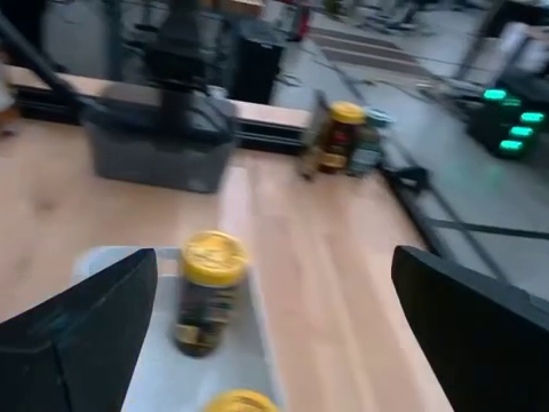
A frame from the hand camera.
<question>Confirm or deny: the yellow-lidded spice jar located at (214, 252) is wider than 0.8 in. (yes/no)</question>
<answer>yes</answer>
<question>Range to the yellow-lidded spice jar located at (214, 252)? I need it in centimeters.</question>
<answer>Somewhere near 27.5 cm.</answer>
